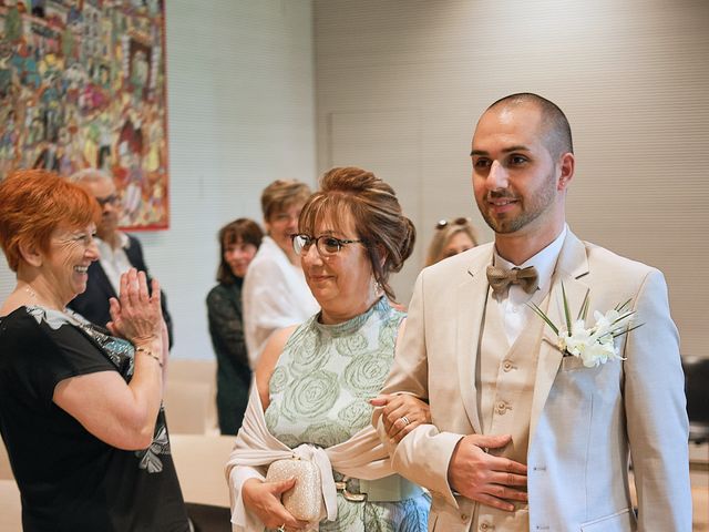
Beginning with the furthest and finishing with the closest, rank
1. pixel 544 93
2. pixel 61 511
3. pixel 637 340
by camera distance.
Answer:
pixel 544 93, pixel 61 511, pixel 637 340

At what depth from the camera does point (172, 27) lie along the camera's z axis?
19.6 feet

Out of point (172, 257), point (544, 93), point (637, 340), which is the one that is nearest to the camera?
point (637, 340)

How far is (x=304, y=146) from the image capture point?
566 centimetres

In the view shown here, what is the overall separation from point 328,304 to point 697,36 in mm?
2358

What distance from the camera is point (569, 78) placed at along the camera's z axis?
4293 mm

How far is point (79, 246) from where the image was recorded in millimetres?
2578

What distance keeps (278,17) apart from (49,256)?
368 centimetres

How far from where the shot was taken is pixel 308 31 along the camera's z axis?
209 inches

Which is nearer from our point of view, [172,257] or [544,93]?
[544,93]

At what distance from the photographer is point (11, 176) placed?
2.55m

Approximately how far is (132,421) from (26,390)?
0.90 ft

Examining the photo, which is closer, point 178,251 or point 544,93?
point 544,93

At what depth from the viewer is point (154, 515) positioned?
2.54m

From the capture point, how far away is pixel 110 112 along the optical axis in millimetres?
5461

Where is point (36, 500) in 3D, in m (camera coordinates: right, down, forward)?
(-0.83, 0.61, 2.47)

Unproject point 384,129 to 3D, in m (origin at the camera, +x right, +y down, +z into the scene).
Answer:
(0.16, -0.71, 4.96)

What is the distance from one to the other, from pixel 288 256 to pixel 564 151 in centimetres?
280

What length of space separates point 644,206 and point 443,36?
135 cm

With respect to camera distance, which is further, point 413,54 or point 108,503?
point 413,54

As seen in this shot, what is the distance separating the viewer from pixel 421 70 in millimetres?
4855

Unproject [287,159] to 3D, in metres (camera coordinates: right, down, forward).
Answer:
(-0.42, -0.68, 6.02)

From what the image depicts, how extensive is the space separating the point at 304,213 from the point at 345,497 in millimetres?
770
